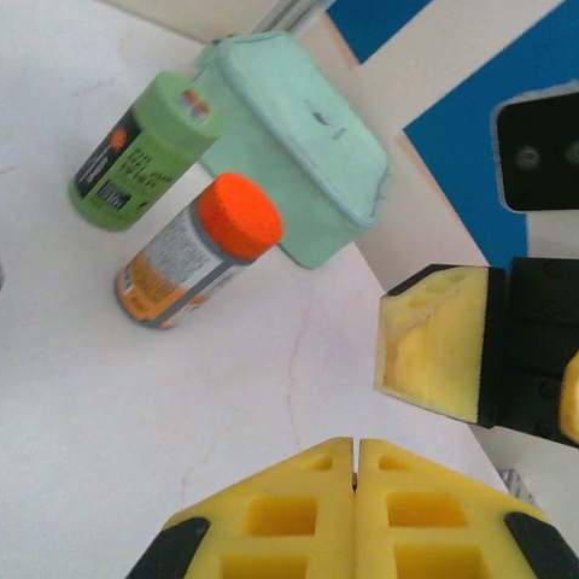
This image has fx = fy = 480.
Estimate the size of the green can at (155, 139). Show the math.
Actual span ≈ 11.4 cm
Edge pixels: (83, 216), (199, 94)
Apparent span = √((199 − 83)² + (216 − 94)²) = 168 px
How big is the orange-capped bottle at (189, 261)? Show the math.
Actual span ≈ 11.7 cm
Edge pixels: (129, 315), (265, 194)
Apparent span = √((265 − 129)² + (315 − 194)²) = 182 px
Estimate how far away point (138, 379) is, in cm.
29.0
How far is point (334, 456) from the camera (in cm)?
8.2
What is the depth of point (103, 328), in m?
0.29
